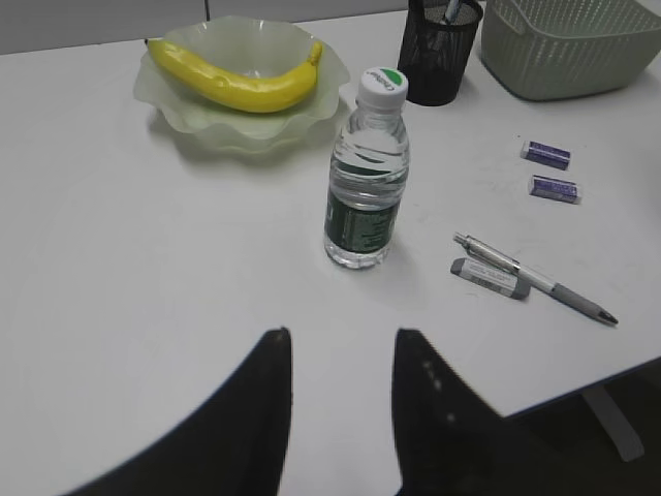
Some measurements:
Suppose the bottle located at <370, 150> gets packed so it sits right over the eraser located at <542, 154>. In the photo, does the bottle located at <370, 150> move right or left?
=> Right.
From the camera's view, which side of the bottle located at <370, 150> faces away from the eraser located at <542, 154>, left or right, so a sideways reach there won't hit the eraser located at <542, 154>?
=> Left.
Cutting away the image from the top down, is the pen located at <480, 250> gone before the bottle located at <370, 150>?
=> No.
Of the two upright gridlines in a rule-of-thirds overlay, which one, left or right, is more distant from the pen located at <480, 250>?
=> Left.
Which side should I shove the pen located at <480, 250> from, right or left, so it slides out of the frame across the closer side edge?
=> Left.
